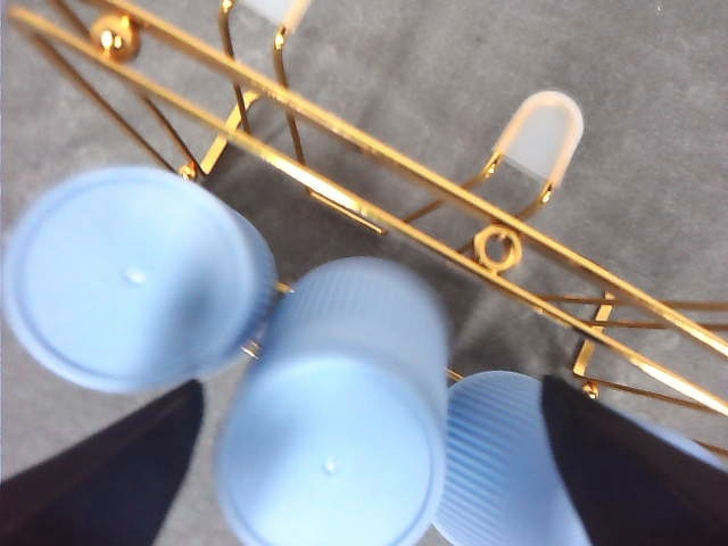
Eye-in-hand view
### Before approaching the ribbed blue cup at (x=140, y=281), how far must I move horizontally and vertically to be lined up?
5.8cm to the left / 2.4cm up

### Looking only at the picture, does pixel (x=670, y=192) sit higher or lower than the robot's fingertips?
Higher

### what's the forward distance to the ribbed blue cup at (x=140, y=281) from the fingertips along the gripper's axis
About 1.3cm

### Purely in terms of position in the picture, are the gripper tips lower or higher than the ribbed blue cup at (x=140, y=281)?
Lower

